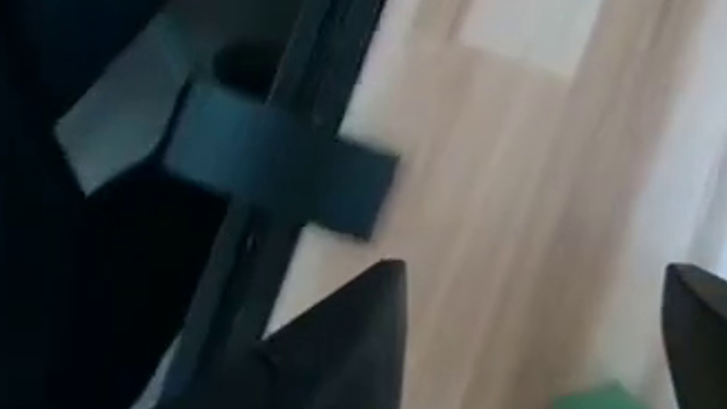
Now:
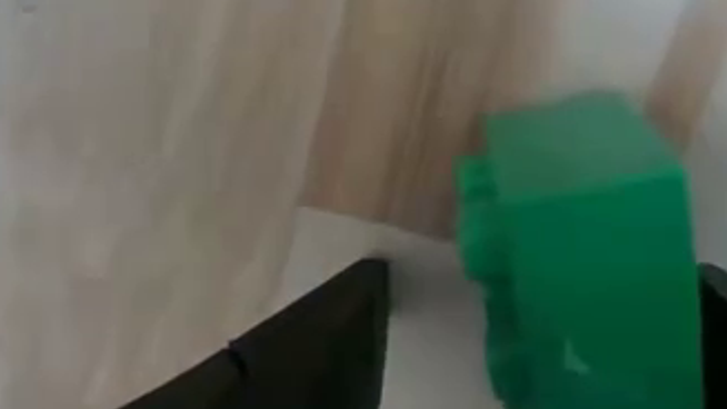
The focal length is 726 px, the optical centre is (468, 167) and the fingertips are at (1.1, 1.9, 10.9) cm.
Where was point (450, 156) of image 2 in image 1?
out of view
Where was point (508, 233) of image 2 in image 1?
out of view
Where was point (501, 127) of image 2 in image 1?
[561, 406]
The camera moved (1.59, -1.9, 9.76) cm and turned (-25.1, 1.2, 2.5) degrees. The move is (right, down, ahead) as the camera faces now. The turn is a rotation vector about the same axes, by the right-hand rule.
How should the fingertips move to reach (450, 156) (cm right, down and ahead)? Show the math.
Same point in image 1: out of view, so can't triangulate
Estimated depth ≈ 9.8 cm
Right of the camera = (x − centre x) × depth / focal length = (450 − 468) × 9.8 / 726 = -0.2 cm
Down from the camera = (y − centre y) × depth / focal length = (156 − 167) × 9.8 / 726 = -0.1 cm
Offset = (right, down, depth) − fingertips = (-0.2, -0.1, 9.8) − (1.1, 1.9, 10.9) = (-1.3, -2.0, -1.1) cm
If I closed now, would that point be between the fingertips? no
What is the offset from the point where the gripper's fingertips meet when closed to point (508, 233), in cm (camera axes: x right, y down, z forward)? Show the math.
Same point in image 1: out of view, so can't triangulate
Estimated depth ≈ 7.0 cm
Right of the camera = (x − centre x) × depth / focal length = (508 − 468) × 7.0 / 726 = 0.4 cm
Down from the camera = (y − centre y) × depth / focal length = (233 − 167) × 7.0 / 726 = 0.6 cm
Offset = (right, down, depth) − fingertips = (0.4, 0.6, 7.0) − (1.1, 1.9, 10.9) = (-0.7, -1.3, -3.9) cm
If I closed now, would that point be between the fingertips? no
